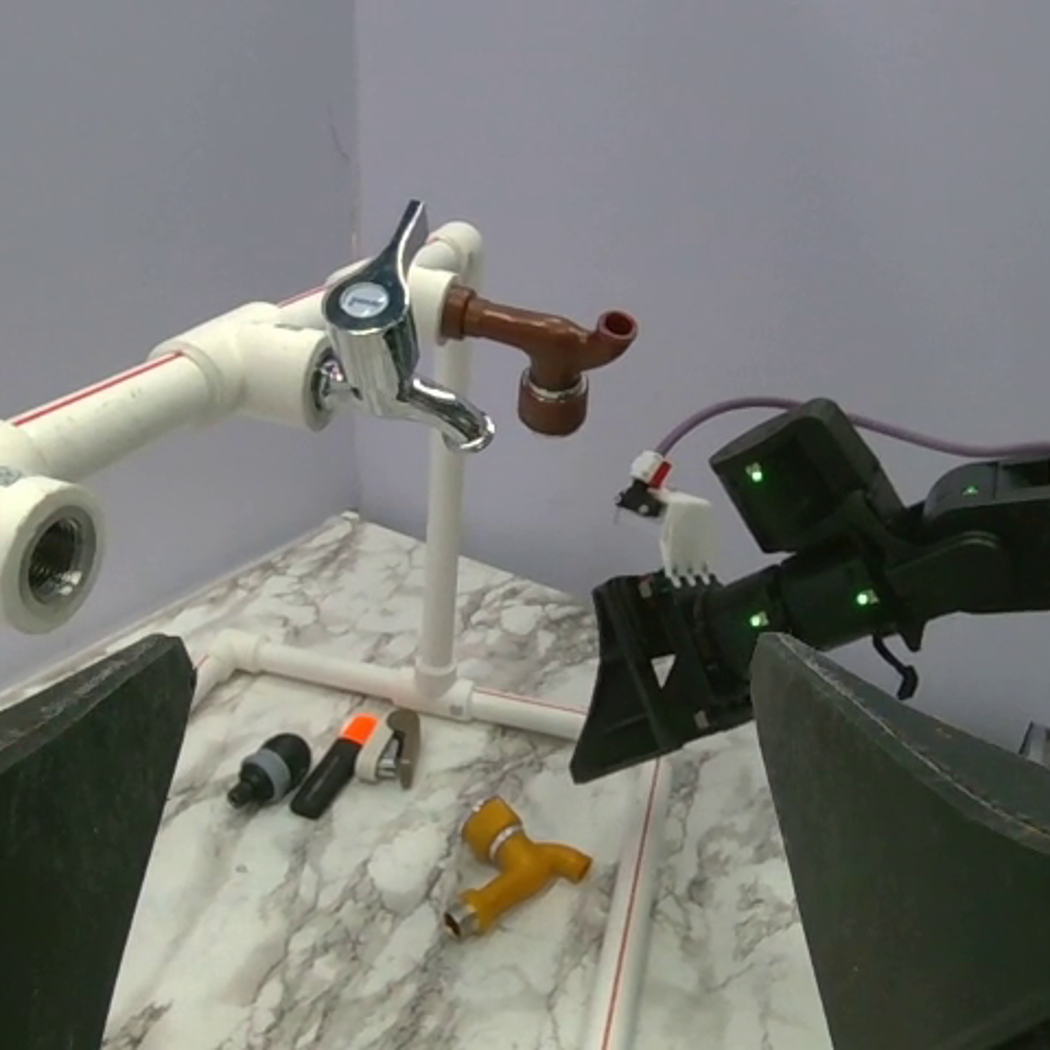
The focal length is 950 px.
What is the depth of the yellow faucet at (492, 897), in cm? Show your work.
Physical size ≈ 7.4 cm
Endpoints: (467, 937), (530, 840)
Size in pixels = √((530 − 467)² + (937 − 840)²) = 116 px
Distance from the camera = focal length × physical size / size in pixels = 950 × 7.4 / 116 = 60.6 cm
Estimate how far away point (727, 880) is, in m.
0.646
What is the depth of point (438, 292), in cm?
46.9
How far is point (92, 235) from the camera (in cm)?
72.9
